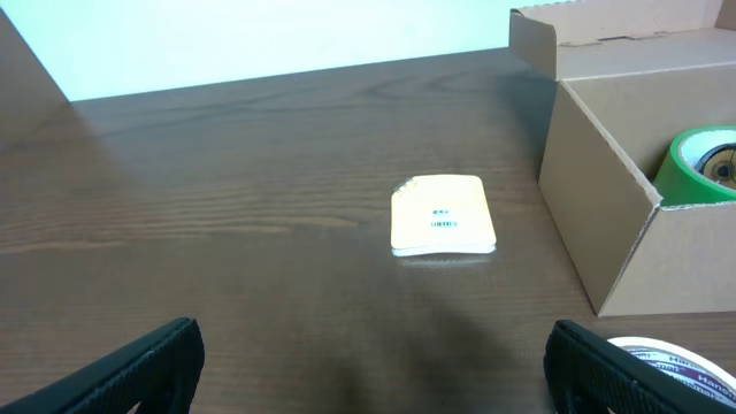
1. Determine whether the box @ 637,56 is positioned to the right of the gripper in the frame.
yes
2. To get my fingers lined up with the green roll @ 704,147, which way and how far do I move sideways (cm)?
25.3 to the right
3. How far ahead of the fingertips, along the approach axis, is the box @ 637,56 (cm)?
25.4
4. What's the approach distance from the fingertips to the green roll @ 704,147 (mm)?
202
